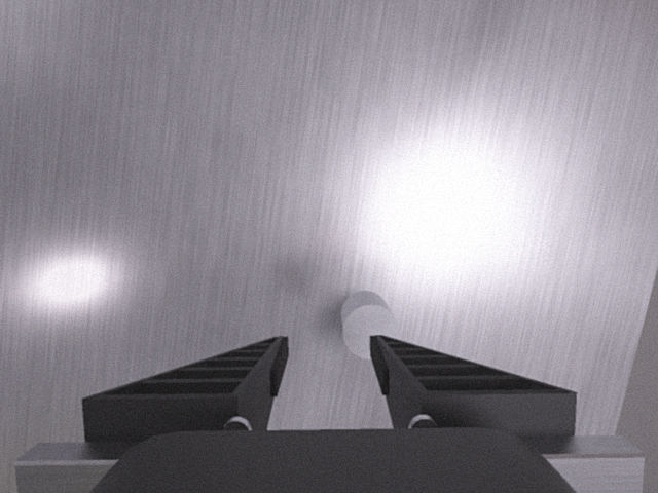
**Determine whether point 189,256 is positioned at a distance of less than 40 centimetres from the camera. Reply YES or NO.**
YES

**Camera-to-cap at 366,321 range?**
around 15.3 centimetres

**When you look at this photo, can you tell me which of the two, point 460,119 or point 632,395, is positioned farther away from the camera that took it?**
point 632,395

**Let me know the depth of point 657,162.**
around 17.3 centimetres

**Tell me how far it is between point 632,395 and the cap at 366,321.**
around 118.5 centimetres

